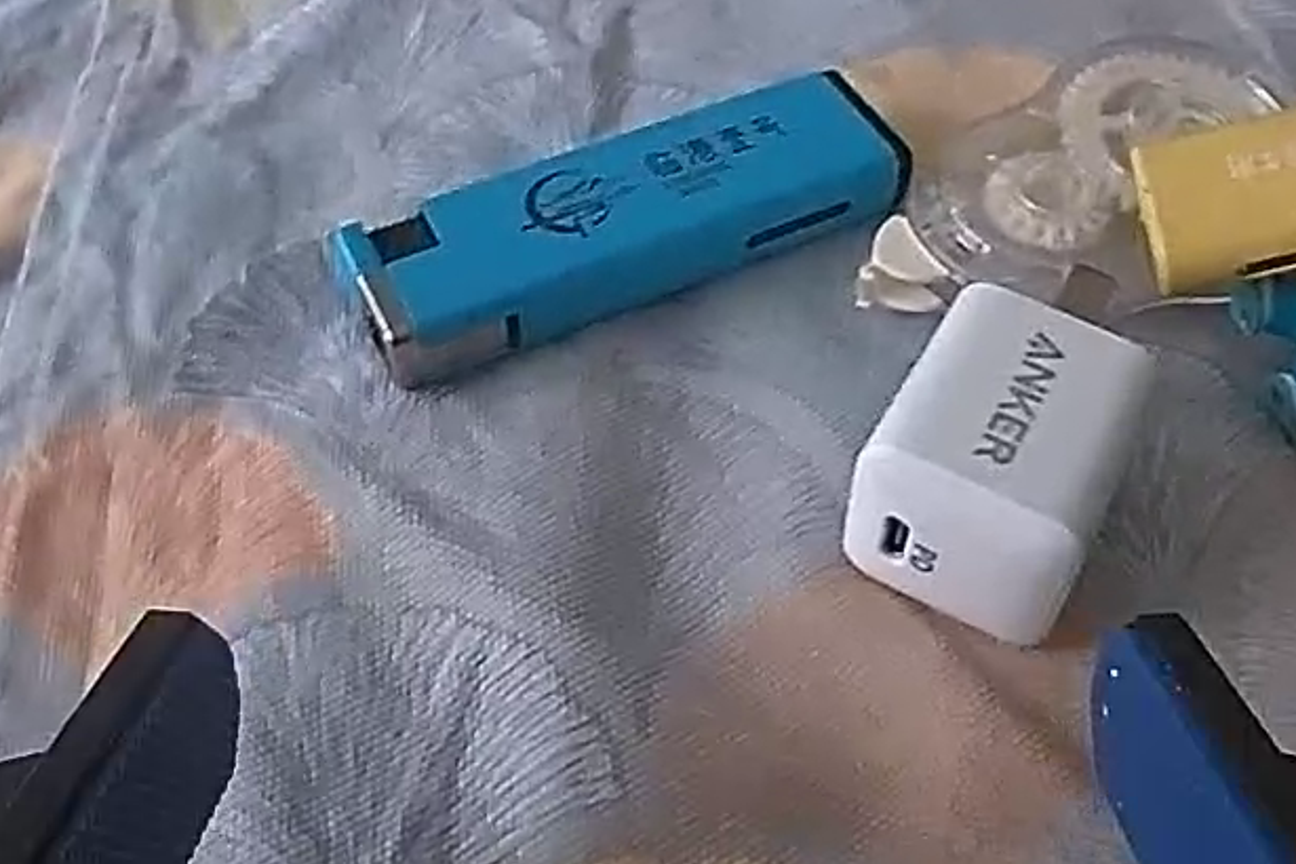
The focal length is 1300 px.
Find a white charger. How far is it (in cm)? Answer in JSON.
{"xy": [987, 477], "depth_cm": 13.0}
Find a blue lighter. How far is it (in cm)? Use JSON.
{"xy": [601, 230], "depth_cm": 17.4}
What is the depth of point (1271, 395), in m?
0.16
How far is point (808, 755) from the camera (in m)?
0.13
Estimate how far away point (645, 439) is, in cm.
16.5
